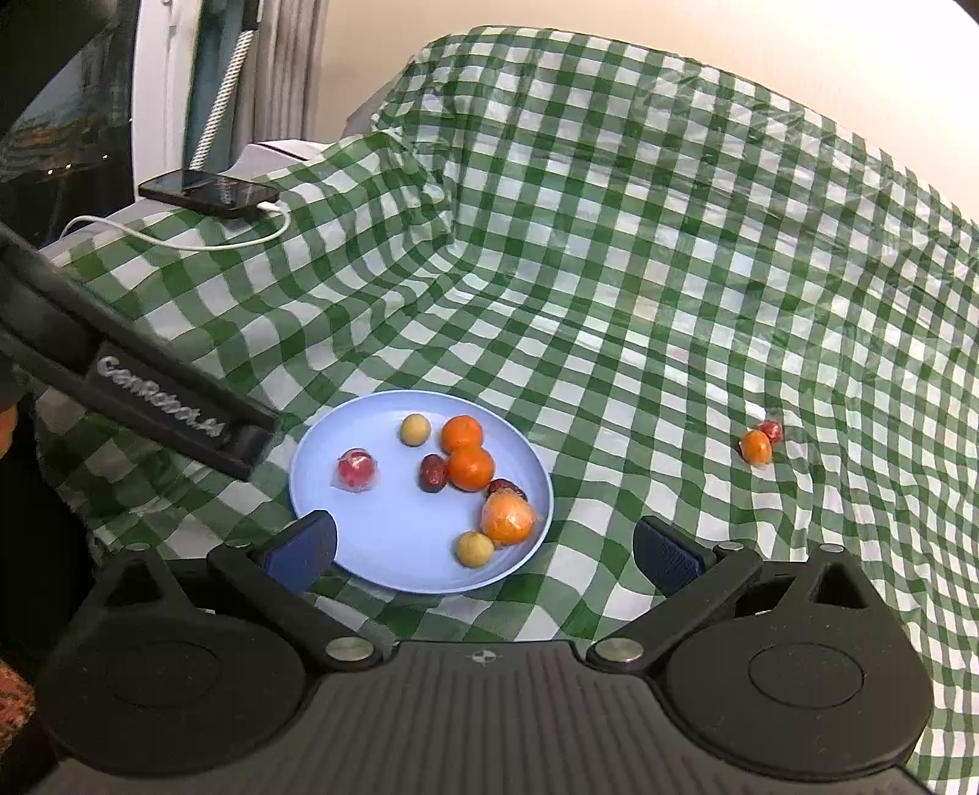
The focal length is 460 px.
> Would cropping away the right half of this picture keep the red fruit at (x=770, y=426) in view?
no
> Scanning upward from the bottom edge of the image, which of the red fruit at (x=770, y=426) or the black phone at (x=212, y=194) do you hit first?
the red fruit
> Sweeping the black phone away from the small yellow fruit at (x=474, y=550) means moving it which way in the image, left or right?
left
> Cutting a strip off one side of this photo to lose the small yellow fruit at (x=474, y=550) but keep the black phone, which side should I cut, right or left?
right
